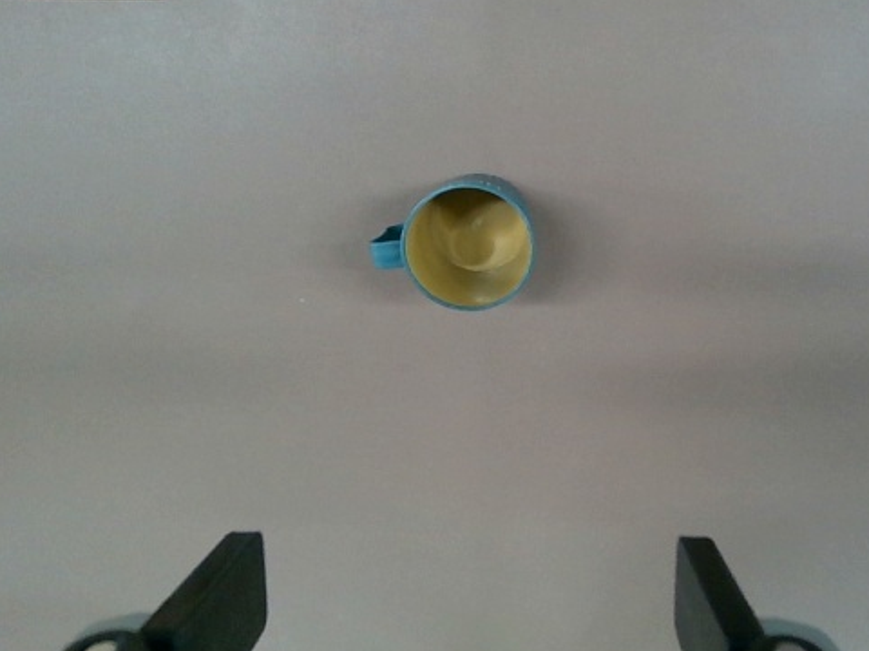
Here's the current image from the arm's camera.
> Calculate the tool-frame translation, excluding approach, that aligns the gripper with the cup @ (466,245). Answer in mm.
The gripper should go 30 mm left and 56 mm up.
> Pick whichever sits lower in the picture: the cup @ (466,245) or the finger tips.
The finger tips are lower in the picture.
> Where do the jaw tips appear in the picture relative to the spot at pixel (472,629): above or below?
The jaw tips appear above the spot at pixel (472,629) in the picture.
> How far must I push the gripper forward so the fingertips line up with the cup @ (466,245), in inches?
Close to 14.9 in.
